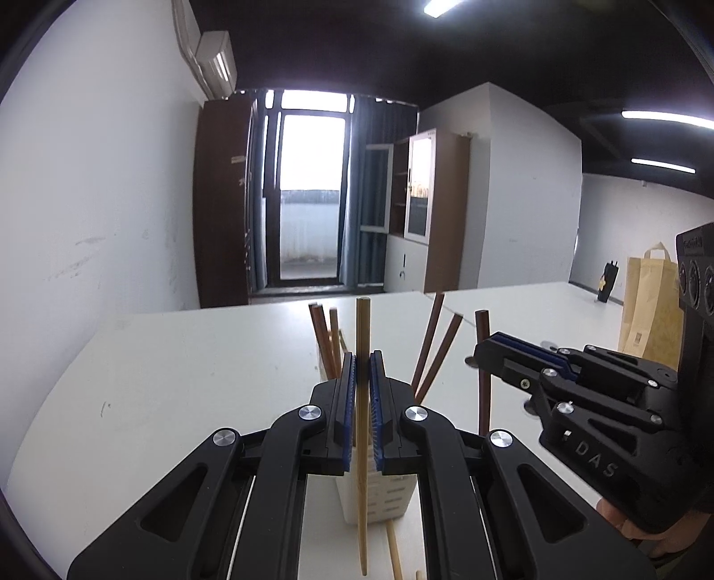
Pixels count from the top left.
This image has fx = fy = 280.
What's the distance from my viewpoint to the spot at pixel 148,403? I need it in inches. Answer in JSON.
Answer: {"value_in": 13.5}
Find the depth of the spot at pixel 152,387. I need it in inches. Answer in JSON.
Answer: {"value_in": 15.0}
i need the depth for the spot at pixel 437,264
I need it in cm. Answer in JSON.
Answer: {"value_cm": 227.9}
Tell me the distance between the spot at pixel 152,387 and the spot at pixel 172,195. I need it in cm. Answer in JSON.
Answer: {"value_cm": 137.9}
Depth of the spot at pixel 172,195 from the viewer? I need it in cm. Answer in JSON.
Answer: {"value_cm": 126.5}
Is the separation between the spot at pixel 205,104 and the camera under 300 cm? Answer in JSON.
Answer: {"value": true}
